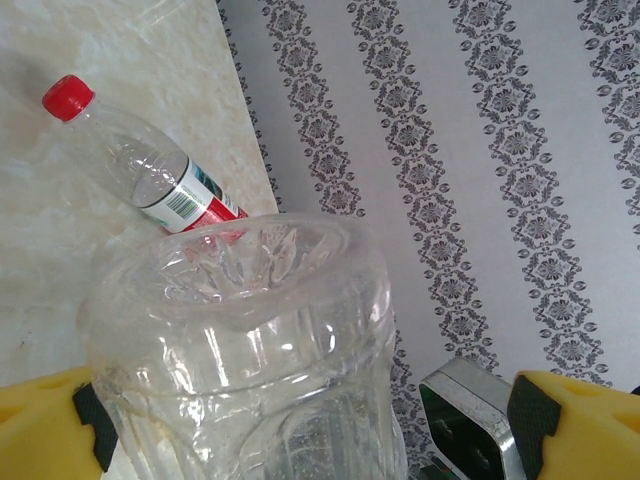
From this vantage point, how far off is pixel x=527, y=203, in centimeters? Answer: About 53.7 centimeters.
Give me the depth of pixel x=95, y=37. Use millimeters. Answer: 360 millimeters, roughly.
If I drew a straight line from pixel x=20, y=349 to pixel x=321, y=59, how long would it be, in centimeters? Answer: That's roughly 55.0 centimeters.
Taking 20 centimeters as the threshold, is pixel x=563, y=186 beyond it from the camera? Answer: Yes
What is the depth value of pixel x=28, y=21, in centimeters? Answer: Roughly 30.4 centimeters.
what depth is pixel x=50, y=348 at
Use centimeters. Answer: Maybe 26.1 centimeters.
